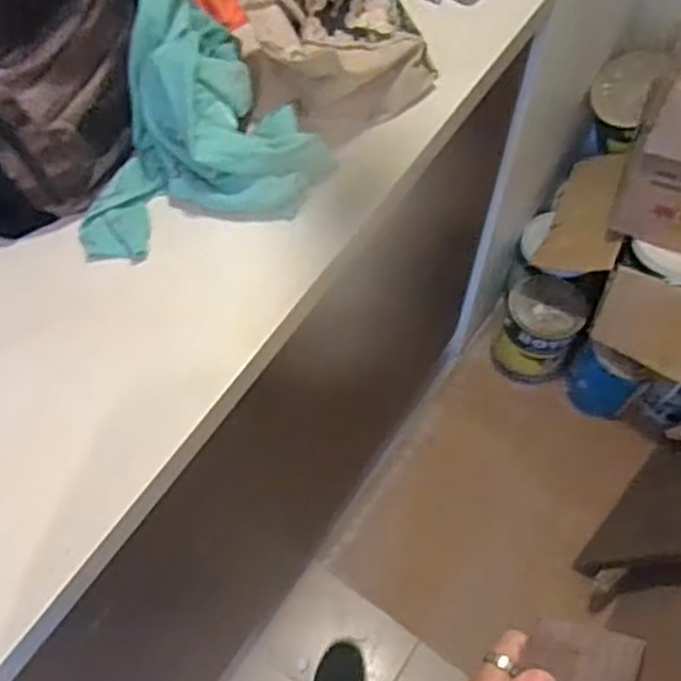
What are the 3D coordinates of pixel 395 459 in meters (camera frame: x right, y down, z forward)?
(0.125, 0.283, 1.694)

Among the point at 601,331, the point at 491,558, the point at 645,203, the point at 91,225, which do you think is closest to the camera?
the point at 91,225

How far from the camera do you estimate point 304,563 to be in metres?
1.549

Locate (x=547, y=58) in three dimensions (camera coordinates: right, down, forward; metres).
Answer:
(0.445, -0.605, 1.696)

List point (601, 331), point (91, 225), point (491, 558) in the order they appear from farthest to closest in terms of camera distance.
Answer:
point (491, 558)
point (601, 331)
point (91, 225)

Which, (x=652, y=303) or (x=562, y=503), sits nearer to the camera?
(x=652, y=303)

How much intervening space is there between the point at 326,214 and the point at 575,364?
39.53 inches

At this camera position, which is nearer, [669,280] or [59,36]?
[59,36]

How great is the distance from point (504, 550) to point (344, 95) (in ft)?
3.989

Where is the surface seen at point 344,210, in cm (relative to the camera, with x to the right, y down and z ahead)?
(0.2, -13.7, 81.1)

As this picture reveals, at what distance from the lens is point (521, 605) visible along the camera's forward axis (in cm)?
165.1

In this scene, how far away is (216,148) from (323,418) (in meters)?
0.930

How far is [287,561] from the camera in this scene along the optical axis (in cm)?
152.4

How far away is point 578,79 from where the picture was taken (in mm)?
1675

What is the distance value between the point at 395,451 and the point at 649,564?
58.2 centimetres

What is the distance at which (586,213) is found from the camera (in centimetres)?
153.8

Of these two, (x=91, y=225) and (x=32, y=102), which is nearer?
(x=32, y=102)

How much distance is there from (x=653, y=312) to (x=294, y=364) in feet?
2.350

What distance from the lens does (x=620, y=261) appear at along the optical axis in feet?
4.857

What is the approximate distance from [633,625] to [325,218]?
99.2 cm

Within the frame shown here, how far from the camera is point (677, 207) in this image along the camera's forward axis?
4.459 feet

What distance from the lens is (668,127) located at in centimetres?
127.1

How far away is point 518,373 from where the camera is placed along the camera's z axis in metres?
1.742
